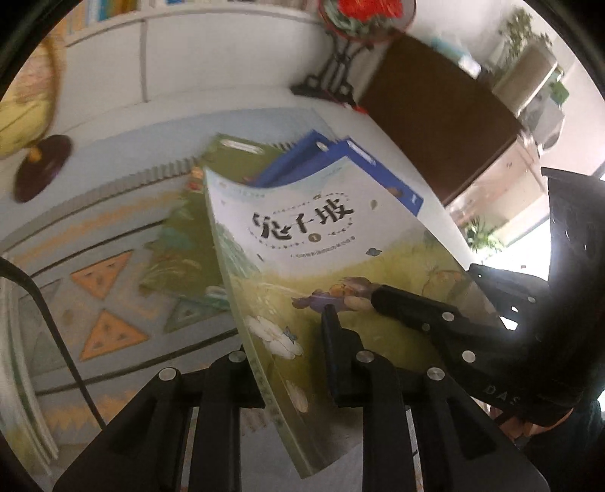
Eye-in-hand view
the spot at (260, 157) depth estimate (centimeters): 28
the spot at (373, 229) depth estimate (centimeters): 18
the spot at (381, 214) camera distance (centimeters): 19
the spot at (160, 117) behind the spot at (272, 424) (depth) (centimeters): 12
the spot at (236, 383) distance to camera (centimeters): 7
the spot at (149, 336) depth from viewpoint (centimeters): 16
